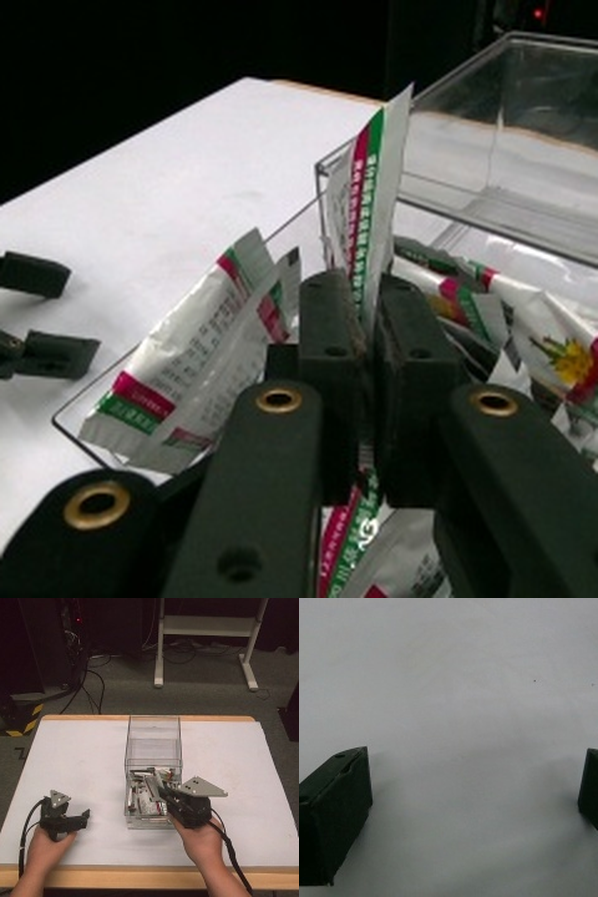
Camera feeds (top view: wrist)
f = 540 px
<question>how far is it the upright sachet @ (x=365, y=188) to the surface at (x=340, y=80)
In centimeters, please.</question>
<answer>Approx. 158.7 centimeters.</answer>
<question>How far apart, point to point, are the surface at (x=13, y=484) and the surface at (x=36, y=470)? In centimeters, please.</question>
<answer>Approx. 1.1 centimeters.</answer>
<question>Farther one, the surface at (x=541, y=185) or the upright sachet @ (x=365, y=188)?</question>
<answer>The surface at (x=541, y=185).</answer>
